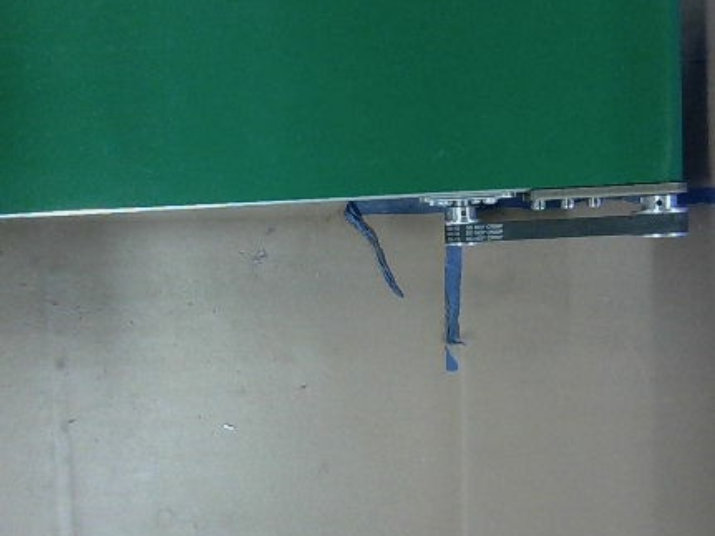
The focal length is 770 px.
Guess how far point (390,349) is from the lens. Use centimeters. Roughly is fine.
~47 centimetres
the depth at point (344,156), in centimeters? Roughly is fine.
~40 centimetres
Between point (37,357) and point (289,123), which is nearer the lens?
Point (289,123)
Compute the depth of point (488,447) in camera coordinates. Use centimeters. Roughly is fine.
~47 centimetres
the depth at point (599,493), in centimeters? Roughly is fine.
~47 centimetres
